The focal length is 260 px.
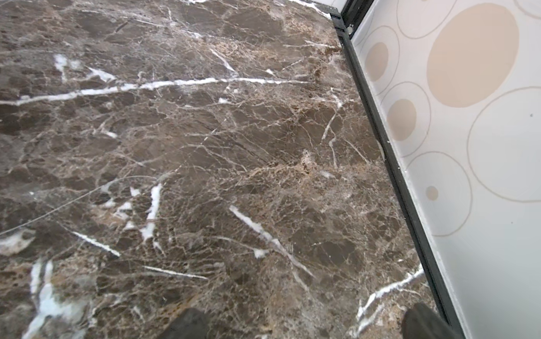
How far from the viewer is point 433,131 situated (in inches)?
12.33

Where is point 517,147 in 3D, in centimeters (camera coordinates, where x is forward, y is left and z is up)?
(22.9, -24.8, 2.1)

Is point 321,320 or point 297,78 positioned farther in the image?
point 297,78

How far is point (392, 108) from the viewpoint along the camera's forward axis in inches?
14.80

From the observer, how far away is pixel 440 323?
0.07 metres

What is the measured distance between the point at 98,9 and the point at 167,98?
111 mm

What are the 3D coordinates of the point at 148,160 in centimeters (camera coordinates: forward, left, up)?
(21.6, 9.2, 0.6)

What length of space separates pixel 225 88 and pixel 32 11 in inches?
6.41

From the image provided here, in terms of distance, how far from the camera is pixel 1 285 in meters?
0.16

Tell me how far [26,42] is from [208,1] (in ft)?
0.57

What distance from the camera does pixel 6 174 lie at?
18.8 cm

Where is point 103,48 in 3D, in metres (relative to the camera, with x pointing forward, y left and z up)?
(0.252, 0.145, 0.099)

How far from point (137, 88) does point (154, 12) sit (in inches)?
3.88

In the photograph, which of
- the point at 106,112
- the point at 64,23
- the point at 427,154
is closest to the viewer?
the point at 106,112

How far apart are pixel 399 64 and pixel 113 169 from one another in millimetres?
373

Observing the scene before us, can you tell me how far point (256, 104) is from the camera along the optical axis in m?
0.27

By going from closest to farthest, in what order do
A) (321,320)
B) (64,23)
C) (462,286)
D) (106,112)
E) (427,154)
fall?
(321,320)
(106,112)
(64,23)
(462,286)
(427,154)

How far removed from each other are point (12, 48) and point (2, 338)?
0.19 metres

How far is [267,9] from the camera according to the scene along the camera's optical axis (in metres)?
0.35

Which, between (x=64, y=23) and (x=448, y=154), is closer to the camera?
(x=64, y=23)

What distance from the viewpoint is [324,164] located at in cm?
26.2

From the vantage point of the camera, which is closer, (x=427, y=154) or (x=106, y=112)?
(x=106, y=112)

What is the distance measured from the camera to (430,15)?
1.043ft
